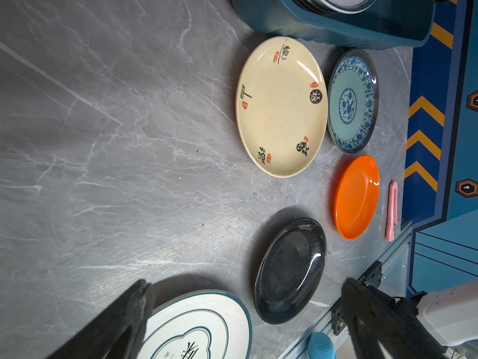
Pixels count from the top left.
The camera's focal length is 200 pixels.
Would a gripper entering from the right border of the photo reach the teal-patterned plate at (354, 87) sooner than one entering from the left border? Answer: yes
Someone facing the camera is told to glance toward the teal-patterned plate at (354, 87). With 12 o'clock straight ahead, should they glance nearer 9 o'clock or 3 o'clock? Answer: 9 o'clock
